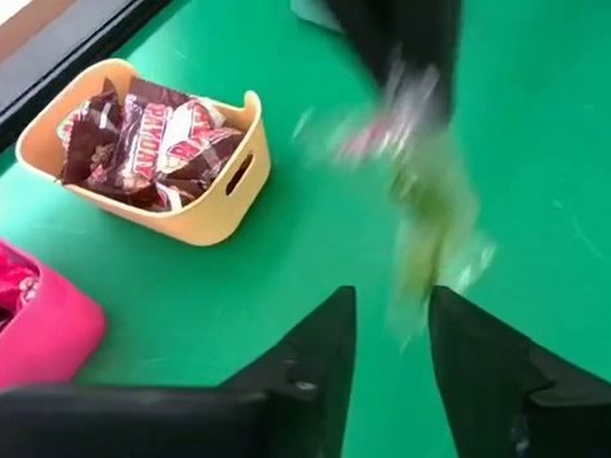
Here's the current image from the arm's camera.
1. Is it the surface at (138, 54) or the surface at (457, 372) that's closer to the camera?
The surface at (457, 372)
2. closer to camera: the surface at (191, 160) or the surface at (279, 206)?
The surface at (191, 160)
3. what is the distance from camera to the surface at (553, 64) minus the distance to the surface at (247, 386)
249 millimetres
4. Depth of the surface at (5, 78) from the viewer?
438 millimetres
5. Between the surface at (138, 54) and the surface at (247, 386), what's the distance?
435 millimetres
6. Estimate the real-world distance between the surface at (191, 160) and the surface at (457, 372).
194 millimetres
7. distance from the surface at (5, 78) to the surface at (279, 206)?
343 millimetres
